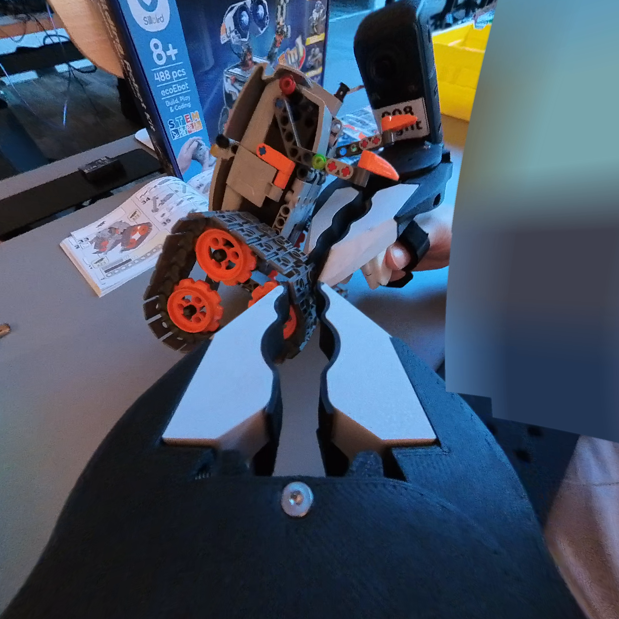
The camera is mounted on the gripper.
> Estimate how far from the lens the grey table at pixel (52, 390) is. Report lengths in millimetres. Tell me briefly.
Depth: 237 mm.
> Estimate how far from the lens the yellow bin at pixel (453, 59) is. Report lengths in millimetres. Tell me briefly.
Depth: 504 mm.
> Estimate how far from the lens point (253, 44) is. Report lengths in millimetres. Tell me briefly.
Depth: 370 mm.
